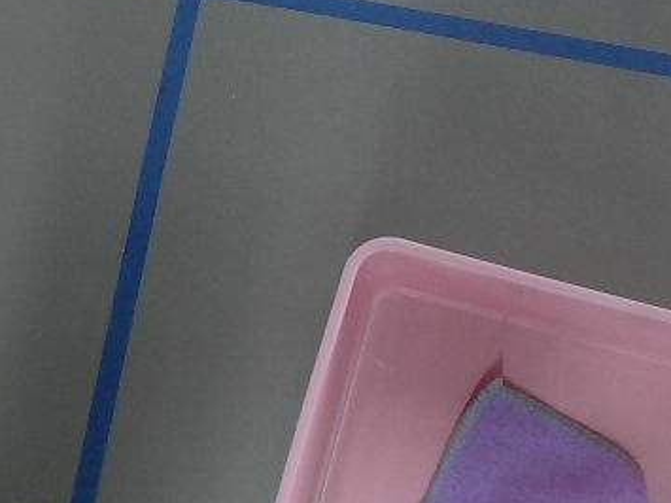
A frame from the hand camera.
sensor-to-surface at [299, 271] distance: 15.1 inches
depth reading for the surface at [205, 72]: 15.4 inches
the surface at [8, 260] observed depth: 15.3 inches
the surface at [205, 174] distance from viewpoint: 15.3 inches
